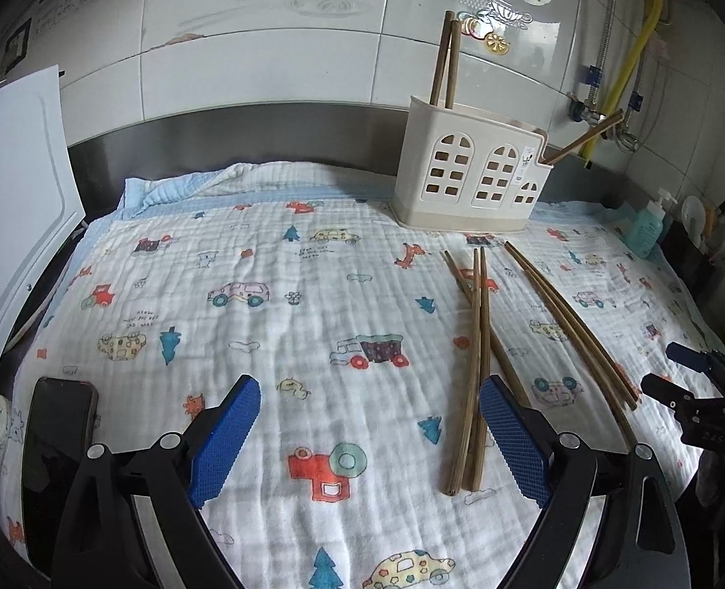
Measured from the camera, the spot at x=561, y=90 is 347mm away.
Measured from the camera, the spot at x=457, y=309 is 246mm away.
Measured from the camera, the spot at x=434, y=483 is 143mm away.
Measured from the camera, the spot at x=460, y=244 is 320mm away.
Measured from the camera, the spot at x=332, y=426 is 164mm away.
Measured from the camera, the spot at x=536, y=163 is 286mm away.
